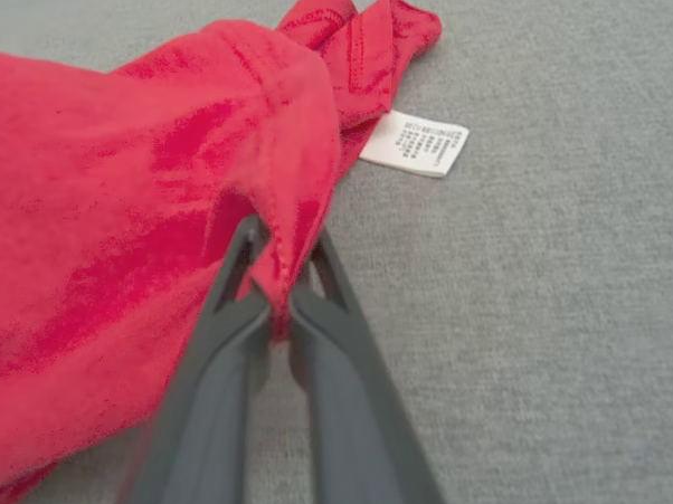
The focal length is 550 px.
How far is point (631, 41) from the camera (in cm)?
21.9
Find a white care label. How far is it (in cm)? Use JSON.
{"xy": [415, 142], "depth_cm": 19.6}
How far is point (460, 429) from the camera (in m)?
0.131
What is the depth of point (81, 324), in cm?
13.7
